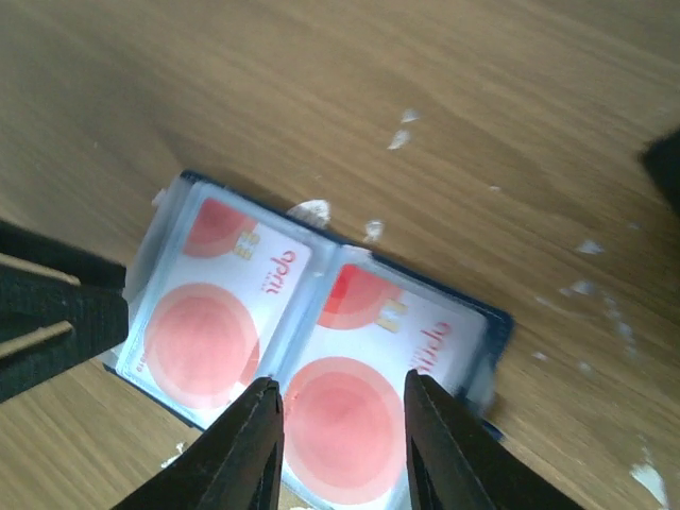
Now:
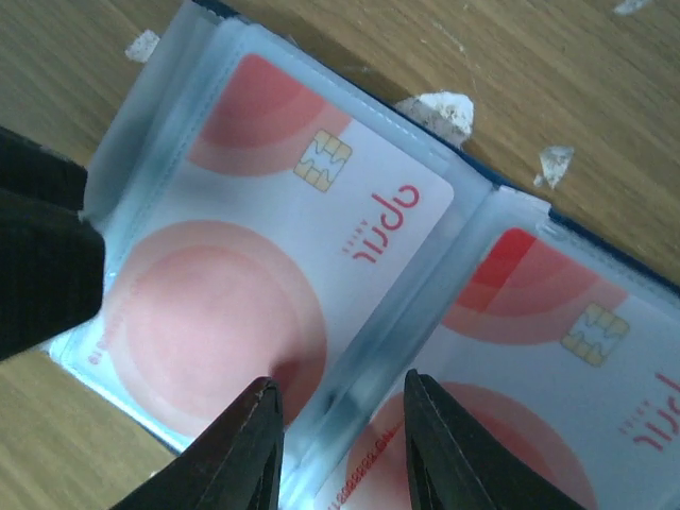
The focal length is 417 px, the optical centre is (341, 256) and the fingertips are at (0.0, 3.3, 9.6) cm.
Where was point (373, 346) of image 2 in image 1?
[282, 339]
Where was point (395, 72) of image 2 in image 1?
[287, 193]
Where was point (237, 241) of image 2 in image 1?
[208, 292]
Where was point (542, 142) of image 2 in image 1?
[366, 219]
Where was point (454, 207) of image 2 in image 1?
[316, 259]
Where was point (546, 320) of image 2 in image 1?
[367, 312]
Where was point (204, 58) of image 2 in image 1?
[186, 202]
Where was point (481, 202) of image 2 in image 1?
[333, 254]
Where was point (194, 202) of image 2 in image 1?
[186, 274]
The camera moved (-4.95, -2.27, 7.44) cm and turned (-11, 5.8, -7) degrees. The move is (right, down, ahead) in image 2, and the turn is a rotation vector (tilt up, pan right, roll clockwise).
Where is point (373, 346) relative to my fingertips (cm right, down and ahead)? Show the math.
Same point in image 1: (282, 339)
Lens distortion: small
With the camera's turn undone = (282, 339) rotated by (11, -5.8, 7) degrees = (235, 248)
Parallax in x = 235 − 373 = -138 px
Pixels from centre = 235 − 341 = -106 px
Depth = (focal length × move right − pixels from centre × move ahead) ÷ parallax = (417 × (-4.95) − (-106) × 7.44) ÷ (-138) = (-2064.15 − (-788.64)) ÷ (-138) = -1275.51 ÷ (-138) = 9.2 cm
Right of the camera = (x − centre x) × depth ÷ focal length = (373 − 341) × 9.2 ÷ 417 = 0.7 cm
Down from the camera = (y − centre y) × depth ÷ focal length = (346 − 256) × 9.2 ÷ 417 = 2.0 cm
From the fingertips = (right, down, depth) − fingertips = (0.7, 2.0, 9.2) − (0.0, 3.3, 9.6) = (0.7, -1.3, -0.4) cm
Would the fingertips close on that exact spot? maybe
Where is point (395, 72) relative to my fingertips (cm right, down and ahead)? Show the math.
Same point in image 1: (287, 193)
Lens distortion: small
With the camera's turn undone = (287, 193) rotated by (11, -5.8, 7) degrees = (253, 96)
Parallax in x = 253 − 395 = -142 px
Pixels from centre = 253 − 341 = -88 px
Depth = (focal length × move right − pixels from centre × move ahead) ÷ parallax = (417 × (-4.95) − (-88) × 7.44) ÷ (-142) = (-2064.15 − (-654.72)) ÷ (-142) = -1409.43 ÷ (-142) = 9.9 cm
Right of the camera = (x − centre x) × depth ÷ focal length = (395 − 341) × 9.9 ÷ 417 = 1.3 cm
Down from the camera = (y − centre y) × depth ÷ focal length = (72 − 256) × 9.9 ÷ 417 = -4.4 cm
From the fingertips = (right, down, depth) − fingertips = (1.3, -4.4, 9.9) − (0.0, 3.3, 9.6) = (1.3, -7.7, 0.3) cm
Would the fingertips close on that exact spot? no
